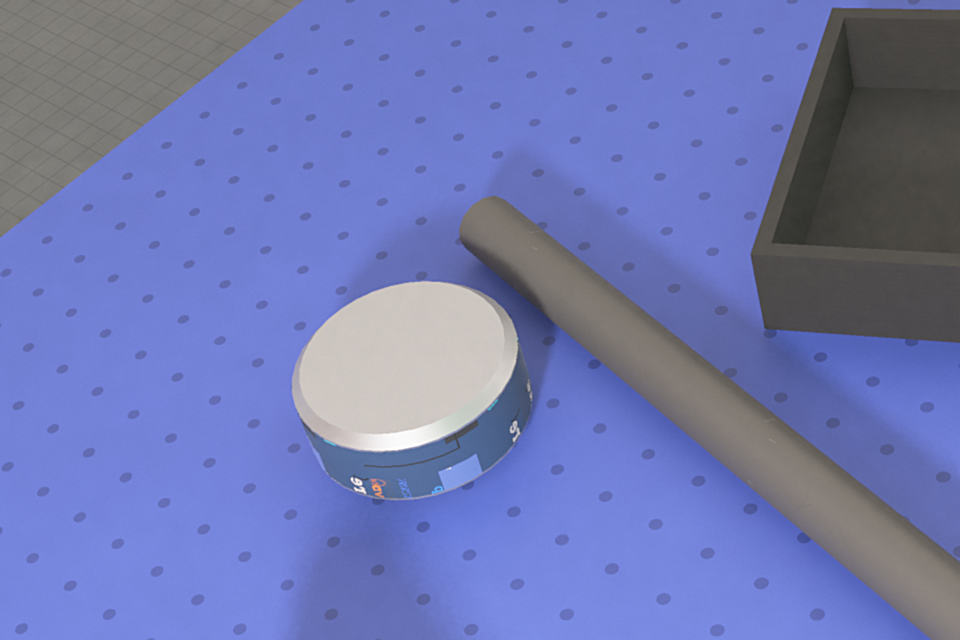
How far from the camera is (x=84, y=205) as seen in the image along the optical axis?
0.980 meters

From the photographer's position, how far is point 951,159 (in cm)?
87.3

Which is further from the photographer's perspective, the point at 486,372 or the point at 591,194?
the point at 591,194

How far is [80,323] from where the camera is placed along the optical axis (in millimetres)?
924

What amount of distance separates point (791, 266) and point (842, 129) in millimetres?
115

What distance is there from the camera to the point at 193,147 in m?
0.992

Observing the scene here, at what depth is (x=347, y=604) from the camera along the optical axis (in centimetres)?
78.4

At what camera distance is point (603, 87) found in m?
0.958

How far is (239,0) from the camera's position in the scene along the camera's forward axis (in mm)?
2628

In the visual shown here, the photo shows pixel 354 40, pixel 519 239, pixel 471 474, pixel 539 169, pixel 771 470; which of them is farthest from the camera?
pixel 354 40

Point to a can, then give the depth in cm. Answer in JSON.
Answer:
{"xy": [413, 390], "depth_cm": 80.2}

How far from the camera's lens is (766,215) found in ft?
2.692

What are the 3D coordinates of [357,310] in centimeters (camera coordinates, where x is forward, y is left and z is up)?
(83.9, 4.6, 0.4)

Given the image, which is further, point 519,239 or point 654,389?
point 519,239

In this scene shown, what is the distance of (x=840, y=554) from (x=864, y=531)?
0.013 m

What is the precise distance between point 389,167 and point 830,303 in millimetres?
223

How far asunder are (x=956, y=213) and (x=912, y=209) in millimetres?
17

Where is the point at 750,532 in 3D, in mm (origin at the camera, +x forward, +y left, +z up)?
(767, -92, -73)
